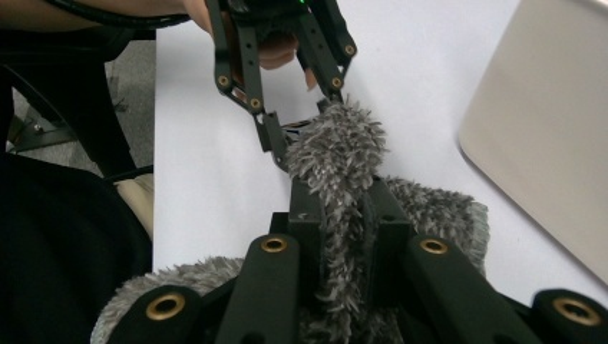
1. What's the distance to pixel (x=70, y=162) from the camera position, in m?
Estimated at 1.180 m.
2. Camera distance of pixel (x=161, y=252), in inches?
Looks like 9.4 in.
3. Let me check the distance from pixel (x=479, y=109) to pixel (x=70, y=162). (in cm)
They're about 139.2 cm apart.
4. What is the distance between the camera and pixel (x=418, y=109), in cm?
Roughly 30.7 cm.
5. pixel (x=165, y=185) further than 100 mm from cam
Yes.
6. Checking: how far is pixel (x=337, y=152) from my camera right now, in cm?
About 9.9 cm.
